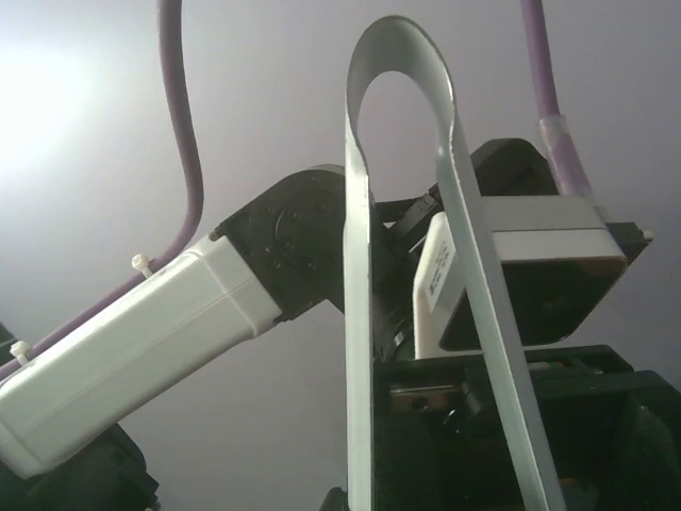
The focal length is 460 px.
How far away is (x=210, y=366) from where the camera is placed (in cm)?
62.4

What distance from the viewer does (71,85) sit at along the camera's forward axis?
0.583m

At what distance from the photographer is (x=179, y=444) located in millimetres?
651

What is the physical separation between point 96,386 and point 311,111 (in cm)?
40.6

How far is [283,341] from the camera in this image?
0.612 meters

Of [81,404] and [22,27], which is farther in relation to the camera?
[22,27]

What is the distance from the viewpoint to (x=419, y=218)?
0.805 ft

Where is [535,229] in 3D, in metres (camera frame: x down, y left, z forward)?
(-0.006, -0.048, 0.112)

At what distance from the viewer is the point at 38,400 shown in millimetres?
249

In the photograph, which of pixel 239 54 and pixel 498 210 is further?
pixel 239 54

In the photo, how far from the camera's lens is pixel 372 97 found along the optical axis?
54.6cm

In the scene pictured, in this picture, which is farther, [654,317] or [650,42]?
[654,317]

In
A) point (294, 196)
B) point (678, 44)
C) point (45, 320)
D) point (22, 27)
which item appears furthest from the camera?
point (45, 320)

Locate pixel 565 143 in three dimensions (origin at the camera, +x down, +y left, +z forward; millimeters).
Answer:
(-39, -78, 157)

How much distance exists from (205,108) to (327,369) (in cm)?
36.7

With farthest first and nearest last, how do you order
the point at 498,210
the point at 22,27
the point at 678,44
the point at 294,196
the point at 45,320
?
the point at 45,320 > the point at 22,27 > the point at 678,44 > the point at 294,196 > the point at 498,210

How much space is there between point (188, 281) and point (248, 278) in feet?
0.098

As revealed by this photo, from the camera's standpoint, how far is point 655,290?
578 millimetres

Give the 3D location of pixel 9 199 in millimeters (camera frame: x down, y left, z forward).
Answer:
(-74, 440, 619)

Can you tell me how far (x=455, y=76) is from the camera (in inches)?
21.10

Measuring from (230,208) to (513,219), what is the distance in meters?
0.510

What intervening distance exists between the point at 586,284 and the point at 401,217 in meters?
0.146
